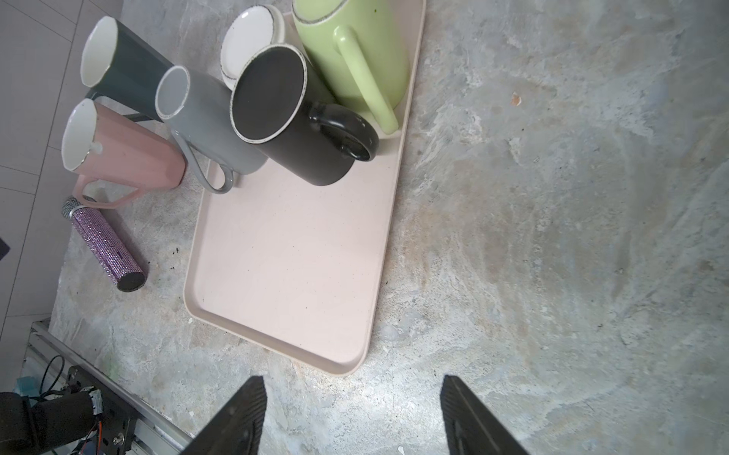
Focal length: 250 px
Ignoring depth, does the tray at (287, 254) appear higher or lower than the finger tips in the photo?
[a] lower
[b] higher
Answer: b
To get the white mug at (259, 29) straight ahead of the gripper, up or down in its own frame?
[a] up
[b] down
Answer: a
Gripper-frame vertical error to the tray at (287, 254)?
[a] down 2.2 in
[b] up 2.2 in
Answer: a
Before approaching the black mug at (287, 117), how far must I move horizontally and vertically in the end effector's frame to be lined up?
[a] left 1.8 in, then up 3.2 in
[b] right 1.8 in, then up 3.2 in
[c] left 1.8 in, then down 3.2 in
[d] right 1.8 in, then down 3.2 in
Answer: a
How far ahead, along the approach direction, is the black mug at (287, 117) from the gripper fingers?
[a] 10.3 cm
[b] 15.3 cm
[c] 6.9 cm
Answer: b
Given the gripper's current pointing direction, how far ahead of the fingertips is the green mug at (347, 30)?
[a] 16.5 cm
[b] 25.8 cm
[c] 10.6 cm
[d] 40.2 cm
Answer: a
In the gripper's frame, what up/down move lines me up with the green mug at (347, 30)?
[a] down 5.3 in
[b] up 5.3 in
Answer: b
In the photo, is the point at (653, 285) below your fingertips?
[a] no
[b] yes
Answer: a
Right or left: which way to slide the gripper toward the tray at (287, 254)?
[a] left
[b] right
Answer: a
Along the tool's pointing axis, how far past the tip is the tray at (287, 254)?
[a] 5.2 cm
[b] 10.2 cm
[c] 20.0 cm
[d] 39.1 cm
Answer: c
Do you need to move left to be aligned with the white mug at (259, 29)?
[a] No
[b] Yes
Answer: b
